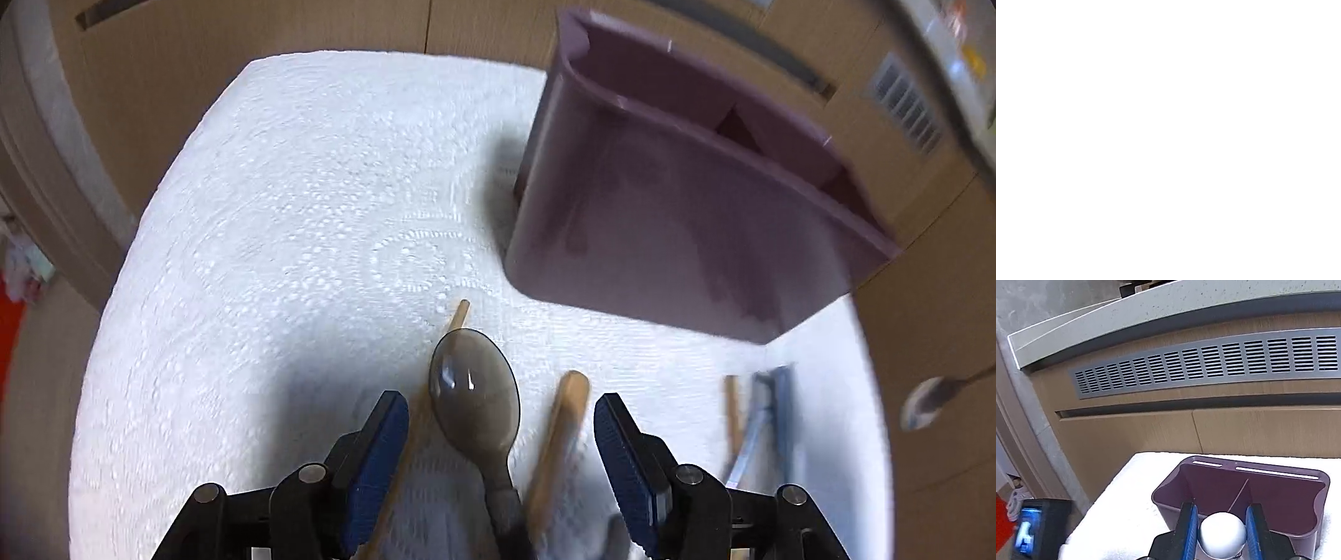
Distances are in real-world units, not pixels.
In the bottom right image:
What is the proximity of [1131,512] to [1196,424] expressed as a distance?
206mm

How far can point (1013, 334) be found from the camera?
0.686m

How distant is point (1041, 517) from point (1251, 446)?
0.397 meters

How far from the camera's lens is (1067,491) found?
0.855 metres

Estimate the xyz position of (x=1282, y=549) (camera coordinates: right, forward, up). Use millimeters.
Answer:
(37, 79, -43)

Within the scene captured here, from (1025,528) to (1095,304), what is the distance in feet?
3.018

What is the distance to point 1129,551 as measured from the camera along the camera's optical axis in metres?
0.379

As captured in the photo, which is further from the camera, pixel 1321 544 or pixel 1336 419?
pixel 1336 419

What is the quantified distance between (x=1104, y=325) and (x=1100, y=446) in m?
0.344

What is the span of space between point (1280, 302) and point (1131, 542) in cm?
42.2

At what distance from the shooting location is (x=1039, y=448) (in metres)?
0.771

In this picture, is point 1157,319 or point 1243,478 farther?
point 1157,319

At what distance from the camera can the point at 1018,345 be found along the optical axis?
2.290 ft

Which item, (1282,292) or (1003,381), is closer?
(1282,292)

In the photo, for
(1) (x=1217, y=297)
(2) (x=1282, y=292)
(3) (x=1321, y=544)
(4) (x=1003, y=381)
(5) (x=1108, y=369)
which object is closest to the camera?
(3) (x=1321, y=544)

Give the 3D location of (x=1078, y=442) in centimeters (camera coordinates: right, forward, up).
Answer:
(-26.2, 77.4, -6.1)

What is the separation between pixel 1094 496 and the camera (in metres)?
0.892

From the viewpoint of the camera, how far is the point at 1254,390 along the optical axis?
44.0 cm

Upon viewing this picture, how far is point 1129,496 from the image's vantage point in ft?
1.655

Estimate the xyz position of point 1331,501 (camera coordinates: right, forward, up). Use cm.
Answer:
(23.1, 33.4, -11.7)

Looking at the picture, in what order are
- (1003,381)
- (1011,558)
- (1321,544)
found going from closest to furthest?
(1011,558) < (1321,544) < (1003,381)

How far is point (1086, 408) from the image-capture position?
2.275 feet

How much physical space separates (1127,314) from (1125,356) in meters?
0.099
